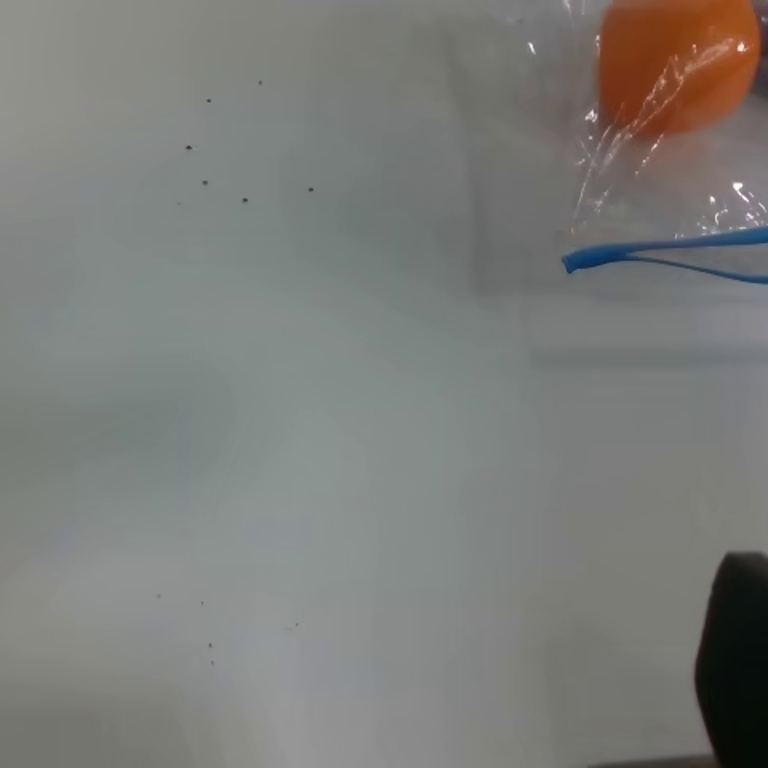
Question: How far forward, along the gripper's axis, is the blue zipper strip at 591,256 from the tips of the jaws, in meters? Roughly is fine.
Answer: 0.36 meters.

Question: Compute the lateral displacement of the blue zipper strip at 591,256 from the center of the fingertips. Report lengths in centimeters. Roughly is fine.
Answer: Right 15 centimeters.

